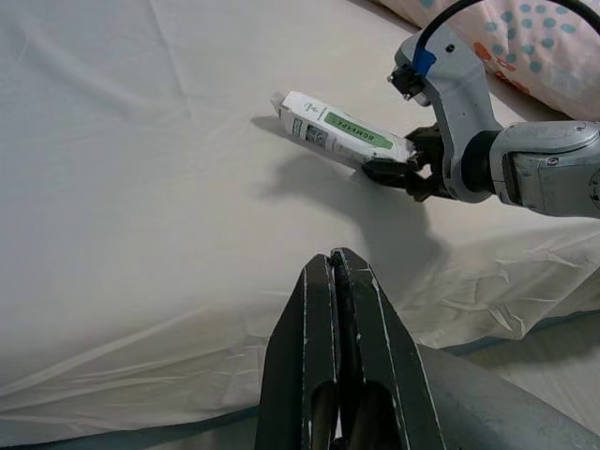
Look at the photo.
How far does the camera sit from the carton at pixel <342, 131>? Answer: approx. 38.9 centimetres
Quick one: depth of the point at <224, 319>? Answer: approx. 30.9 centimetres
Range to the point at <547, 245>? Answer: approx. 41.8 centimetres
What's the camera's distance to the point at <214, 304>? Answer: approx. 30.4 centimetres
